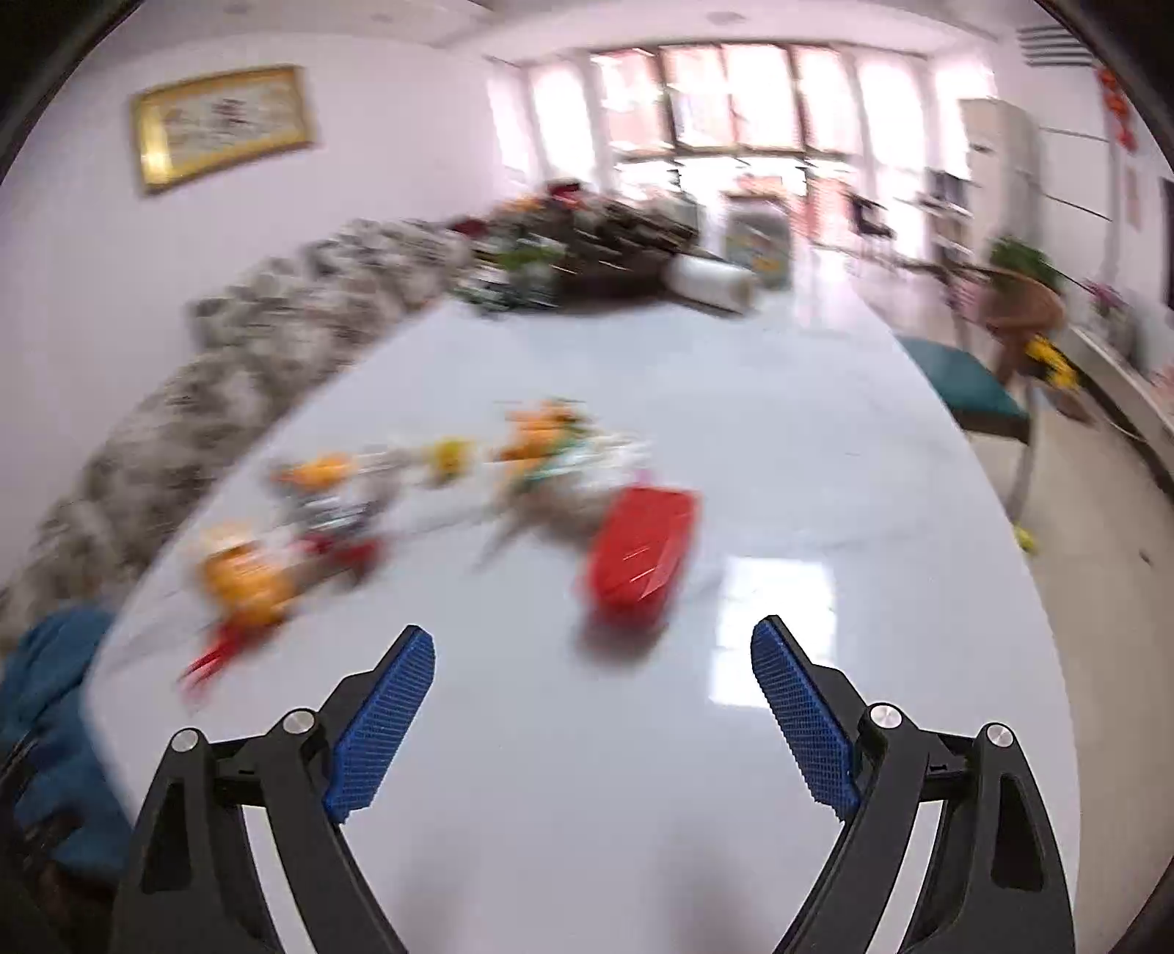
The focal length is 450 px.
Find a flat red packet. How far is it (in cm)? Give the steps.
Pixel: (640, 547)
Edge pixels: (593, 540), (681, 574)
Size in the image = √((681 - 593)² + (574 - 540)²) = 94 px
Physical size ≈ 4.7 cm
Distance from the camera = focal length · physical size / size in the image = 450 · 4.7 / 94 = 22.5 cm
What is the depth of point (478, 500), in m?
0.322
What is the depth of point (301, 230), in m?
1.508
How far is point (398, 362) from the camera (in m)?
0.616
